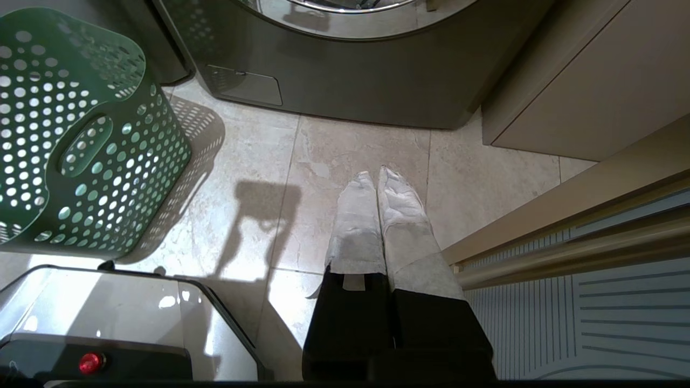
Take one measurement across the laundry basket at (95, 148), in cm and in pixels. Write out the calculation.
Real size ≈ 39.9 cm
Opposite edges: (95, 26), (95, 256)
Size in pixels = 256 − 26 = 230 px
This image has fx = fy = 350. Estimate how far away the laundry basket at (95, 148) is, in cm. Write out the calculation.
Distance from the camera = focal length × real size ÷ size in pixels = 350 × 39.9 ÷ 230 = 60.7 cm
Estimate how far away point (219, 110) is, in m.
0.87
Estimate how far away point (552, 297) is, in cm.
37.3
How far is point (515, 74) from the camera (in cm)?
70.3
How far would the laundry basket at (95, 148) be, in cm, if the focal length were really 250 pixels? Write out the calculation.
Distance from the camera = focal length × real size ÷ size in pixels = 250 × 39.9 ÷ 230 = 43.4 cm
